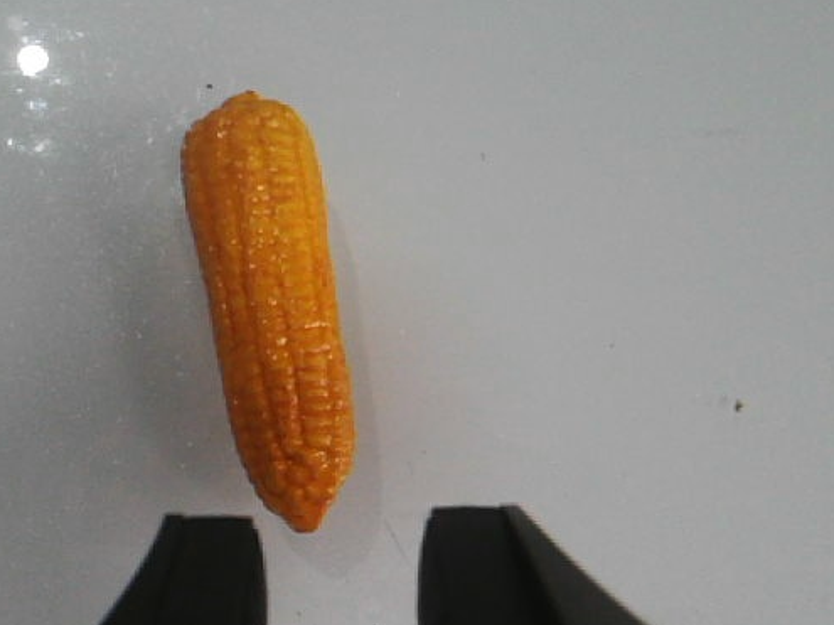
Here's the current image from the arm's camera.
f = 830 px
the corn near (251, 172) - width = 38 millimeters
